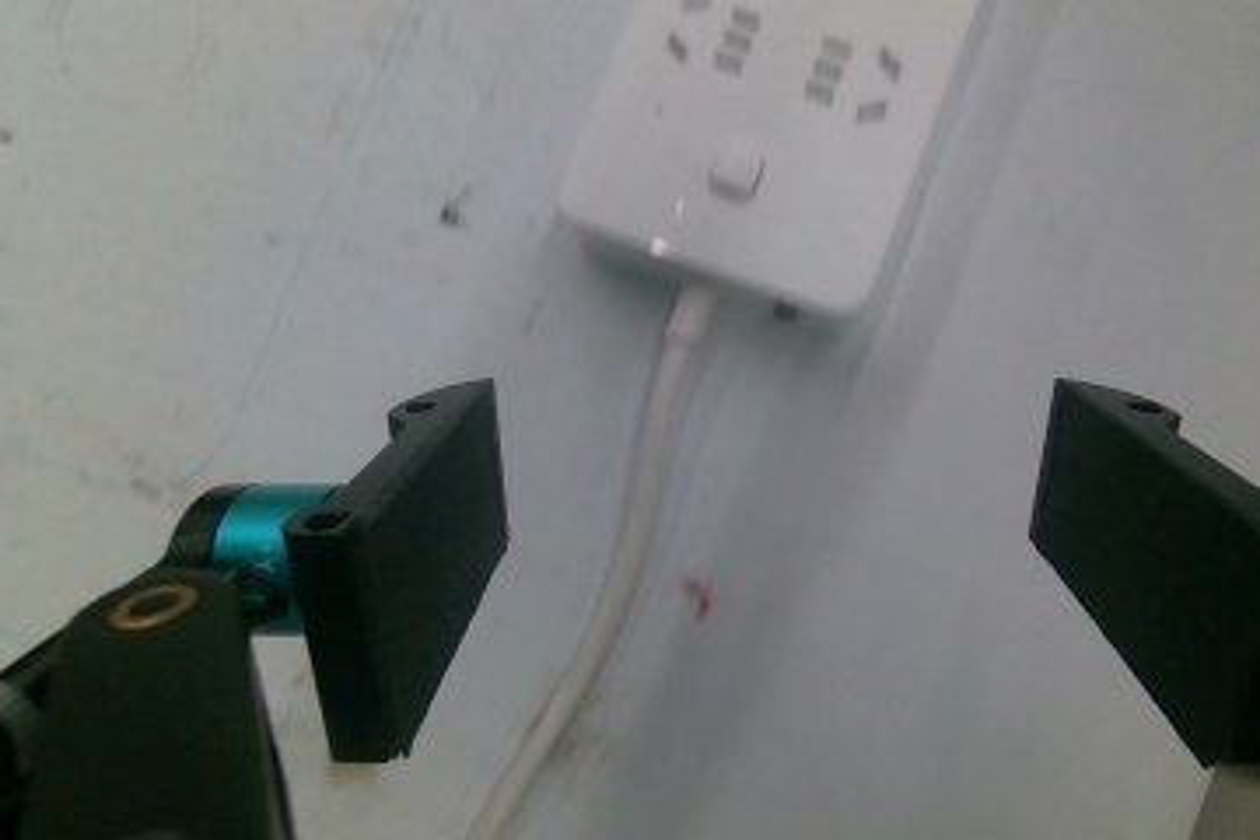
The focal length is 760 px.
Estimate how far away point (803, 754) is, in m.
0.21
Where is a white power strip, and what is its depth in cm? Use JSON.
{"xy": [771, 96], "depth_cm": 19.7}
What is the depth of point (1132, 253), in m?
0.21
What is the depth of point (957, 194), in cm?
22.0
